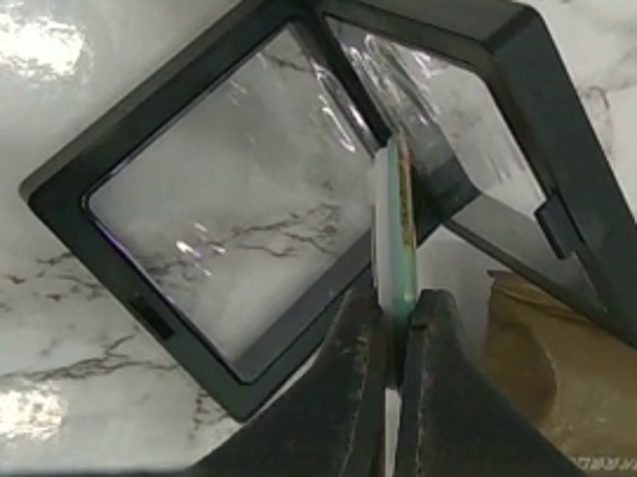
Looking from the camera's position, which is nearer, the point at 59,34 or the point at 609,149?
the point at 59,34

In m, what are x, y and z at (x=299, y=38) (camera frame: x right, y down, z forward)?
(-0.004, -0.042, 0.196)

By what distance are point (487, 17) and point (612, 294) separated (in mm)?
53

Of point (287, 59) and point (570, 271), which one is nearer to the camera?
point (570, 271)

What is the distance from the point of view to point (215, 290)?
203 mm

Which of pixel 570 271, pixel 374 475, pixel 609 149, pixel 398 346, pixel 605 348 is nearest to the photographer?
pixel 374 475

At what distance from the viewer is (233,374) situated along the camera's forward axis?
204mm

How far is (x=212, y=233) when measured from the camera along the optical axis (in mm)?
199

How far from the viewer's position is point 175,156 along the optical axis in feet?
0.626

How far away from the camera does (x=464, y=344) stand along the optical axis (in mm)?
117

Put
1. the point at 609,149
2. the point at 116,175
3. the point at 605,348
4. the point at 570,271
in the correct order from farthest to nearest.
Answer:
the point at 609,149, the point at 605,348, the point at 116,175, the point at 570,271

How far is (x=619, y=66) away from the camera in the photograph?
250mm

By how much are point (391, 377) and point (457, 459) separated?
0.083ft

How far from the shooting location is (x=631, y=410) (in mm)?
218

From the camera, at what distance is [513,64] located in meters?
0.126

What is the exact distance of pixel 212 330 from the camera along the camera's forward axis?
20.5 cm

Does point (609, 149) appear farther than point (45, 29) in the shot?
Yes

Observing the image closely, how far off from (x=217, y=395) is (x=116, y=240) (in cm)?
4.1

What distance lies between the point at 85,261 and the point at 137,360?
2.7 centimetres

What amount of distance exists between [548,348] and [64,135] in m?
0.114

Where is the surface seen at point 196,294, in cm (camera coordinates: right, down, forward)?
(-2.5, 1.2, 20.1)

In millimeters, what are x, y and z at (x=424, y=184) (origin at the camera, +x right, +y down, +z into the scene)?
(24, -12, 205)

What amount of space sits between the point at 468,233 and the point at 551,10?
7.0cm
